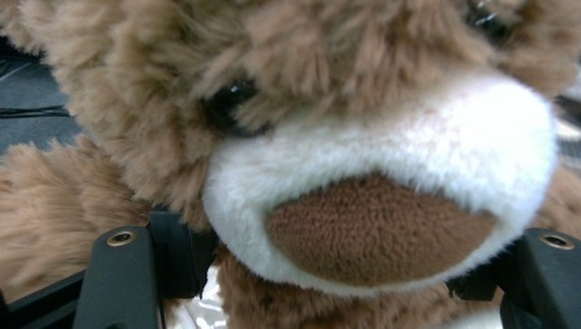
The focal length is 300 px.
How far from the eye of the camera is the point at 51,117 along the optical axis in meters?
1.337

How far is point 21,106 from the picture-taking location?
1380mm

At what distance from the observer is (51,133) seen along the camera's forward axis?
127.6cm
